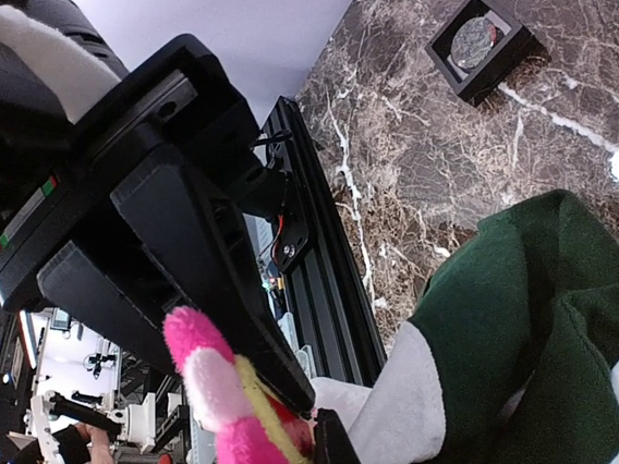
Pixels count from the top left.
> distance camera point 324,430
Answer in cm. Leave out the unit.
7.7
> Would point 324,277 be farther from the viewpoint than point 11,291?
Yes
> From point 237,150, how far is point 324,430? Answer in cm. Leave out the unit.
9.4
